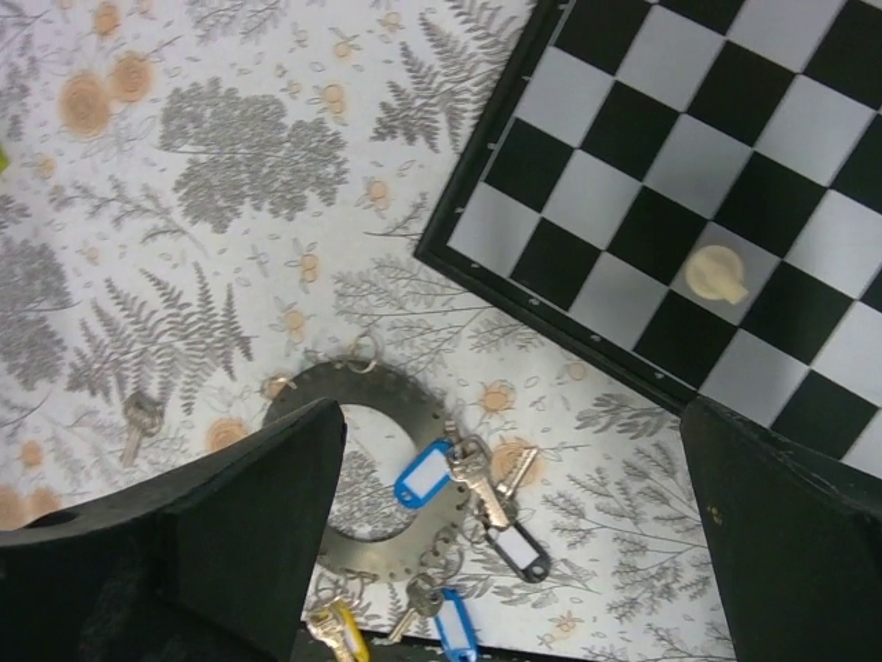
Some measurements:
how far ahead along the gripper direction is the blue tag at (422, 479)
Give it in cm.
approx. 7.6 cm
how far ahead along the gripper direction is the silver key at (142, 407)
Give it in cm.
approx. 13.6 cm
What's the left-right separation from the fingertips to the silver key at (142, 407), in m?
0.249 m left
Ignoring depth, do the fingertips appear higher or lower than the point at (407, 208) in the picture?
lower
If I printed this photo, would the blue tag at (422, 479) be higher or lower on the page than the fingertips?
lower
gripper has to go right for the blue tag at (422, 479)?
no
